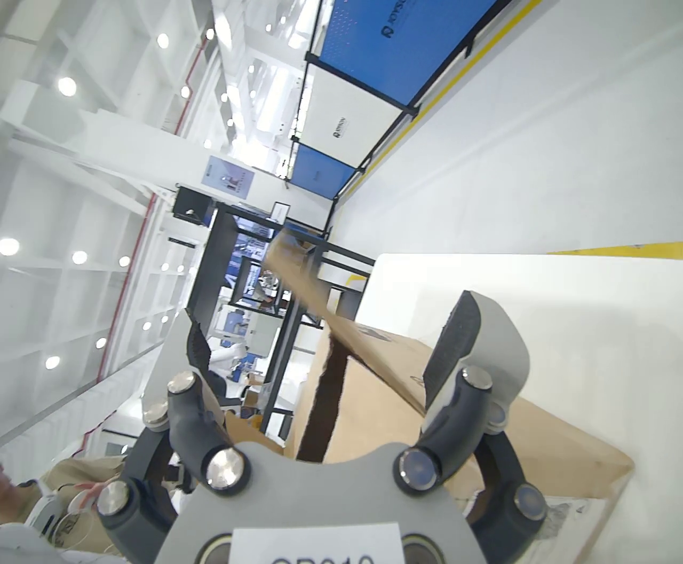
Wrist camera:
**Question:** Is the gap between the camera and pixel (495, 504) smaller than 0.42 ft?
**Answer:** Yes.

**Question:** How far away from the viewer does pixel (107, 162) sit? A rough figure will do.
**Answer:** Around 10 ft.

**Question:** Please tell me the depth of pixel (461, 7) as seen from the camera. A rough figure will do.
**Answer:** Maybe 5 ft.

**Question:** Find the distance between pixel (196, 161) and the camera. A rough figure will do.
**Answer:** Pixel (196, 161) sits about 10 ft away.

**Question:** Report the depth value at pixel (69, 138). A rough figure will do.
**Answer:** I'd estimate 10 ft.

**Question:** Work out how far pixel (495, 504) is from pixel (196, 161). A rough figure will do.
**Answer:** I get 13 ft.

